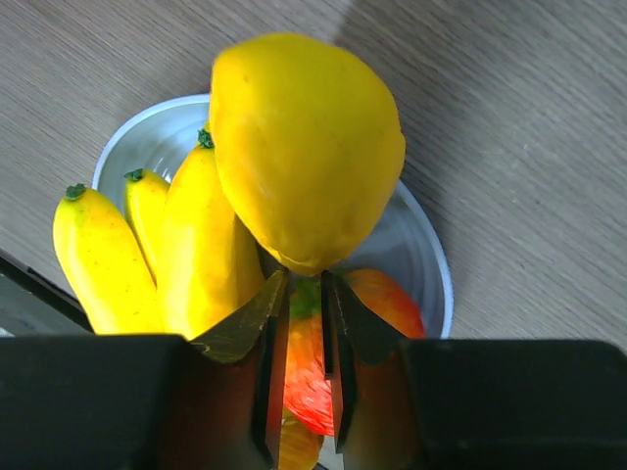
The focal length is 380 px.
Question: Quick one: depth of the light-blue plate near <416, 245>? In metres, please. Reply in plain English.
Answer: The light-blue plate near <416, 245> is at a depth of 0.175 m.

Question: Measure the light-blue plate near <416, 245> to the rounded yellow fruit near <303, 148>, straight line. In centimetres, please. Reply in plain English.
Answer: Going straight from the light-blue plate near <416, 245> to the rounded yellow fruit near <303, 148> covers 9.3 cm.

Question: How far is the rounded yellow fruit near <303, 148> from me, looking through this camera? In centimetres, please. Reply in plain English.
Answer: Relative to the camera, the rounded yellow fruit near <303, 148> sits at a depth of 10.0 cm.

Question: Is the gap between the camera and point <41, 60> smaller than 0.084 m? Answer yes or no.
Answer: no

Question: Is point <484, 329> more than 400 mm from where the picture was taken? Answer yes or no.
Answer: no

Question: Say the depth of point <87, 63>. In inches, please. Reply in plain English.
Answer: The z-distance from the camera to point <87, 63> is 7.6 in.

